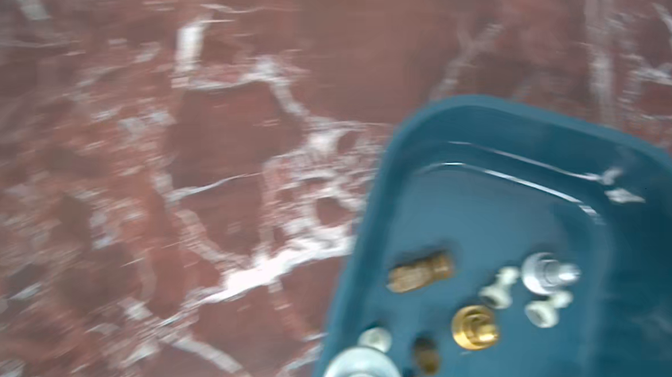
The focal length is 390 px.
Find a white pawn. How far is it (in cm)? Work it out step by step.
Location: (497, 293)
Edge pixels: (488, 305), (519, 271)
Size in the image = √((519 − 488)² + (305 − 271)²) = 46 px
Real size ≈ 2.8 cm
Distance from the camera = focal length × real size / size in the image = 390 × 2.8 / 46 = 23.7 cm
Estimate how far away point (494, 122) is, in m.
0.206
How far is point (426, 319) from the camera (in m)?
0.245
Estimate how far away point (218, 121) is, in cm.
27.3
